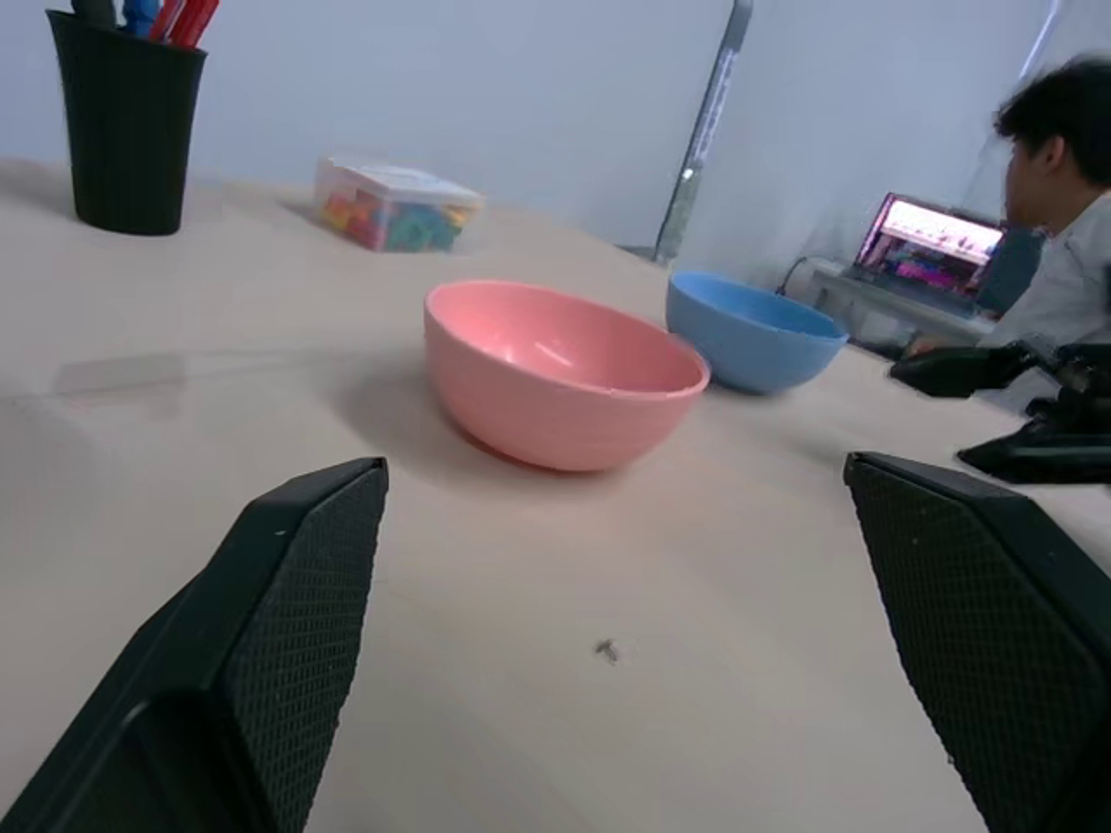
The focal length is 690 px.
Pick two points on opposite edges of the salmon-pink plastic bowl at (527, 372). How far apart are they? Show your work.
Actual span ≈ 11.0 cm
Edges: (425, 341), (679, 419)
Span in pixels = √((679 − 425)² + (419 − 341)²) = 266 px
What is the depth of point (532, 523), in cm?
26.7
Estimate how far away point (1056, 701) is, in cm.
6.0
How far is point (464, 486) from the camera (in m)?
0.28
